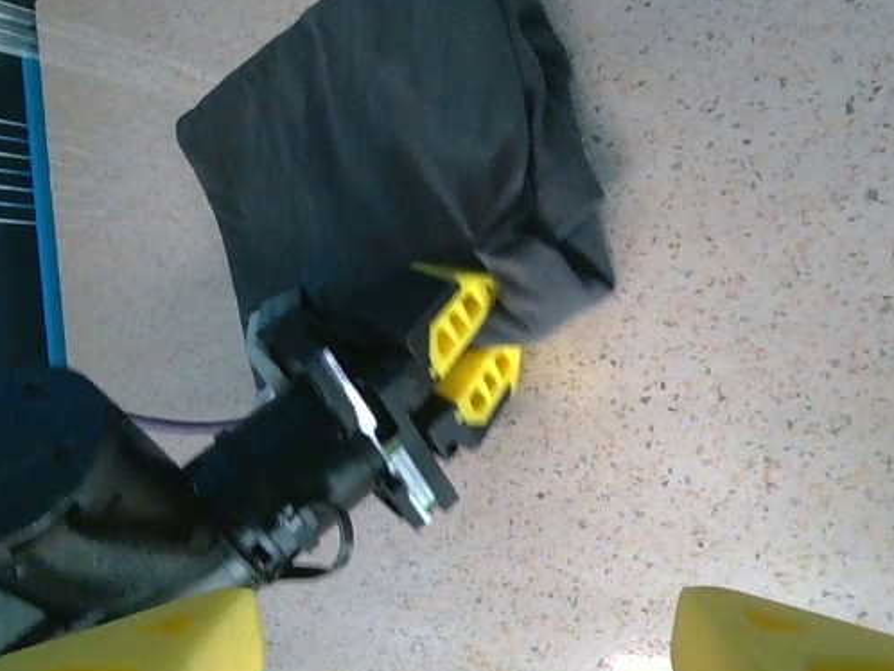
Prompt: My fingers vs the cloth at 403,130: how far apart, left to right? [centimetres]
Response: left: 2.9 centimetres

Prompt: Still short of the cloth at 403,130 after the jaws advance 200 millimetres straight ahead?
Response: yes

